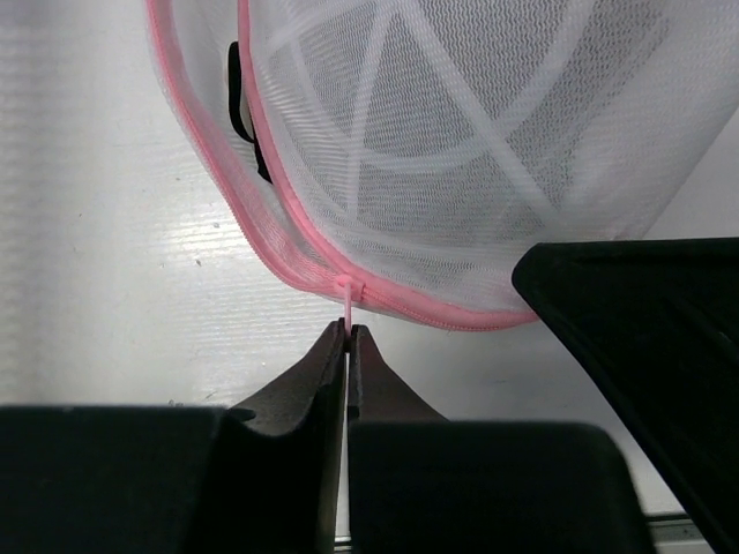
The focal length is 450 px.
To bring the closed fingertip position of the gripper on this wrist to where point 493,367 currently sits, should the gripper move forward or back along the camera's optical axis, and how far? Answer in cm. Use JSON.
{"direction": "forward", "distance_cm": 9.7}

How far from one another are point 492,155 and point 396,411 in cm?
6.7

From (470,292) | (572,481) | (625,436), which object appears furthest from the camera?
(625,436)

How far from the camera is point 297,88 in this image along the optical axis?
14.2 cm

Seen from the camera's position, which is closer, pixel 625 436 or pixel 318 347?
pixel 318 347

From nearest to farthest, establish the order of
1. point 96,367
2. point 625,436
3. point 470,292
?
point 470,292 → point 625,436 → point 96,367

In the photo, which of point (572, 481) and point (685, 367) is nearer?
point (572, 481)

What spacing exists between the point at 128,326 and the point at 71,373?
47mm

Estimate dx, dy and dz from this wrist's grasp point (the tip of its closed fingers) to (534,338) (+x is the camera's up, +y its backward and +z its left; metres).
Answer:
(-0.014, -0.095, -0.096)

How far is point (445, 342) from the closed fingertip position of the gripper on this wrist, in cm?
11.2

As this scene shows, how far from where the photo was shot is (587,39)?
0.095 meters

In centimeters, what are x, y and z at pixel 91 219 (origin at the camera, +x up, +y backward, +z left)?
(3.6, -26.8, 16.5)

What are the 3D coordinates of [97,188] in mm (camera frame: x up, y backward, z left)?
(55, -268, 161)

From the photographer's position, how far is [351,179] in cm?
13.9

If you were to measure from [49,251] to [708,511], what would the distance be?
1.056 feet

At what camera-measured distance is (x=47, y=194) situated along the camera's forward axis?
270 millimetres

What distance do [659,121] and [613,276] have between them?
0.111 feet

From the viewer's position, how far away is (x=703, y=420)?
85 mm

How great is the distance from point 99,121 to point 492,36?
25.5 centimetres

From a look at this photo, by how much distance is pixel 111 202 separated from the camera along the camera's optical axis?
26.7 cm

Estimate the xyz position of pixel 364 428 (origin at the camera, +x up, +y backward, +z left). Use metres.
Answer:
(-0.011, -0.033, 0.000)

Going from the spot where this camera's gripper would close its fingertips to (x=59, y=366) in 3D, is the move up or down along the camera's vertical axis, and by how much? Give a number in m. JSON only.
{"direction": "down", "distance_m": 0.034}

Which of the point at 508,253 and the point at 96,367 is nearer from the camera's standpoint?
the point at 508,253

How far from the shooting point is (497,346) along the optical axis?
246mm

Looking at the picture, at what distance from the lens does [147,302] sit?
0.867ft

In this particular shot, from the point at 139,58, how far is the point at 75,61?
40 millimetres

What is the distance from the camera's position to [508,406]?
245mm
